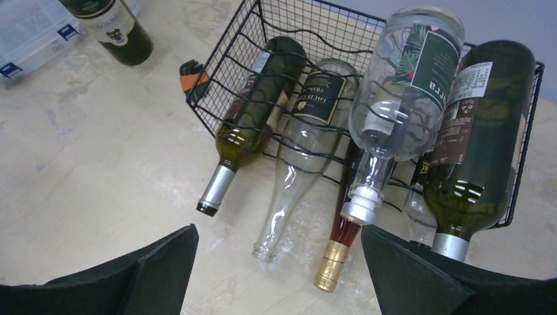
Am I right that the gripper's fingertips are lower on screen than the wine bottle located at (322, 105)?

Yes.

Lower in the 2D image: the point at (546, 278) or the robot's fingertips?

The point at (546, 278).

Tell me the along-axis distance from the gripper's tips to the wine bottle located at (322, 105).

25.4 cm.

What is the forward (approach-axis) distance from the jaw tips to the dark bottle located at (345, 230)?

13.1 cm.

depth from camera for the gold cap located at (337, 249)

36.8 cm.

